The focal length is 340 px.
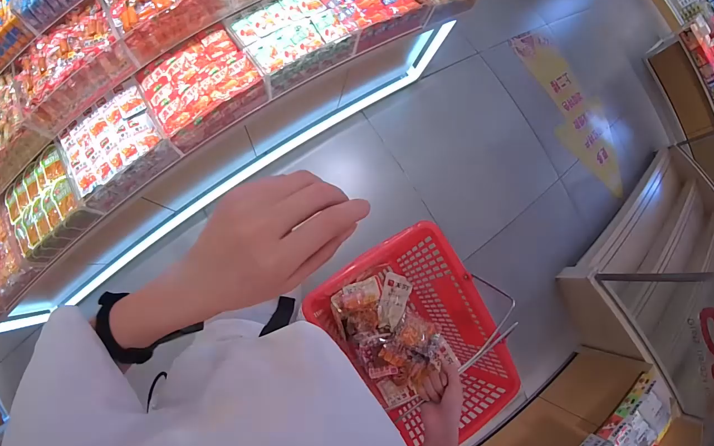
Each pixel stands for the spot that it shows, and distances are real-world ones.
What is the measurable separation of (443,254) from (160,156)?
27.28 inches

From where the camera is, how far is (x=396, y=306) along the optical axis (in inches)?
35.61

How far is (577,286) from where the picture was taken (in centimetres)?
151.3

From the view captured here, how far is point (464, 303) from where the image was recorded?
723 mm

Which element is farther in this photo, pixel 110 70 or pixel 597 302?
pixel 597 302

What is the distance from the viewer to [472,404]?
0.72 metres

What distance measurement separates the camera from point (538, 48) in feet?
6.26

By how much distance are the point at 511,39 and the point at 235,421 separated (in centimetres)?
241.0

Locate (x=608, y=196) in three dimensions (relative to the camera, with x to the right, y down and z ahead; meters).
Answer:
(1.830, -0.205, 1.982)

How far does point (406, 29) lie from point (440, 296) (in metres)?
0.79

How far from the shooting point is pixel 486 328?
697 mm

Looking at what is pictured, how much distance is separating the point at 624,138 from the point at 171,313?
3373 millimetres

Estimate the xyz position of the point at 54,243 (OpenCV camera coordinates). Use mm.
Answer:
(-790, 48, 642)

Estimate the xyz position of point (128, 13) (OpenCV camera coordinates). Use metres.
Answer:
(-0.489, -0.479, 0.530)

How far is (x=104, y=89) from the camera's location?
629 millimetres

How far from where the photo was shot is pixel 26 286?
0.67 meters

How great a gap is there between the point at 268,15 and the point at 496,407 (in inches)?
44.99

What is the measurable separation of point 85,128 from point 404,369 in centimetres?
106.2

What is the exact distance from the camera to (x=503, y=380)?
2.327 ft
